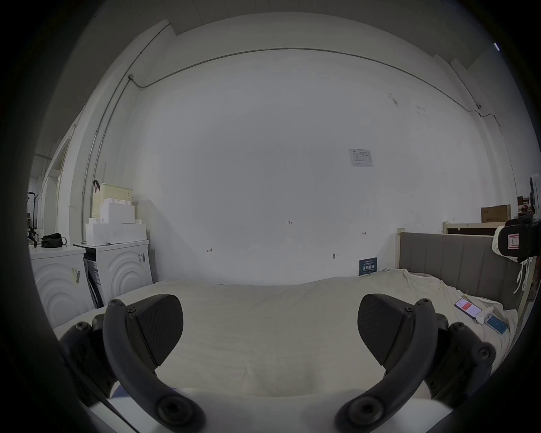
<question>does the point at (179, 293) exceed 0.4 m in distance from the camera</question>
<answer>yes</answer>
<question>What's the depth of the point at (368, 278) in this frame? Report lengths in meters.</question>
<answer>roughly 0.967 m</answer>
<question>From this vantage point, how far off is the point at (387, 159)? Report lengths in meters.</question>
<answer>roughly 1.151 m</answer>
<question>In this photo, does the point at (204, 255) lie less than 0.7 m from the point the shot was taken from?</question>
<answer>no</answer>
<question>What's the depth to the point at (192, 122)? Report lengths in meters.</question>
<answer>roughly 1.297 m</answer>
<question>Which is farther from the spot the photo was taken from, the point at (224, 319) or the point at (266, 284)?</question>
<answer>the point at (266, 284)</answer>
